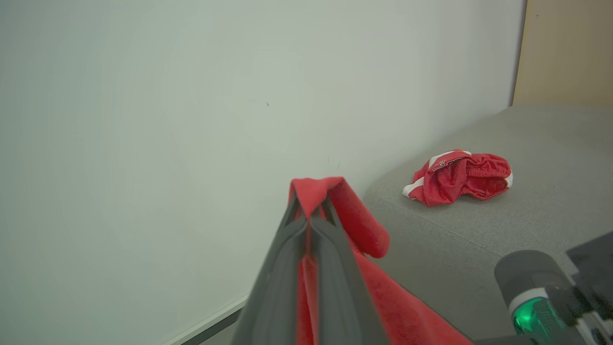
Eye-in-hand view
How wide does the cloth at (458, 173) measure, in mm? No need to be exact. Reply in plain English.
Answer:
Approximately 102mm.
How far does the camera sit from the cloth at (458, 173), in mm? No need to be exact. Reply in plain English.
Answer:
Somewhere near 487mm.
